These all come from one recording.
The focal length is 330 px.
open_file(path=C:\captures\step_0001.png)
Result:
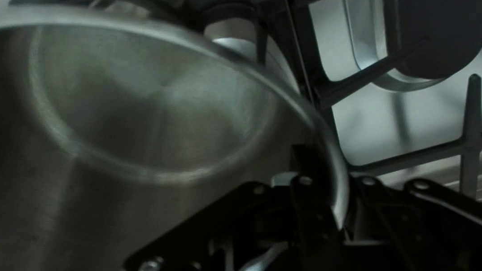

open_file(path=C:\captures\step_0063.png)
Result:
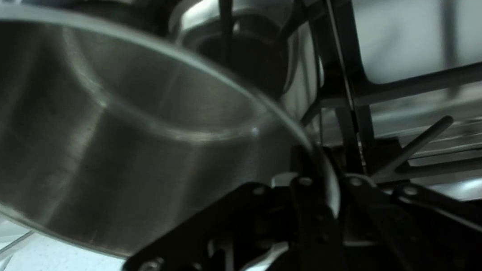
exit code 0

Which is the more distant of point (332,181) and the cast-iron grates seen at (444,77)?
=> cast-iron grates seen at (444,77)
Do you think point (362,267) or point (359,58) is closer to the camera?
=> point (362,267)
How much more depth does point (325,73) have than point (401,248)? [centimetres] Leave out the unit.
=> 15
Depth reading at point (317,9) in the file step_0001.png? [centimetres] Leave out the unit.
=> 27
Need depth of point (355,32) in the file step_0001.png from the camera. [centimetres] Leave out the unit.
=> 27
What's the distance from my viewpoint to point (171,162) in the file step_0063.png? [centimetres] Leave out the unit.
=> 23
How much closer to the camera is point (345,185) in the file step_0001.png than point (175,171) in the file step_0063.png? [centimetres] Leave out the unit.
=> 11
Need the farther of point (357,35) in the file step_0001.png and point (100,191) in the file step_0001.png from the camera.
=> point (357,35) in the file step_0001.png
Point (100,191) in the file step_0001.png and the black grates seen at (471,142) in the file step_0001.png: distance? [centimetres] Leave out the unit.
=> 27
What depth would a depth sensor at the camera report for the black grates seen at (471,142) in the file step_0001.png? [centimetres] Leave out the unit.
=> 25
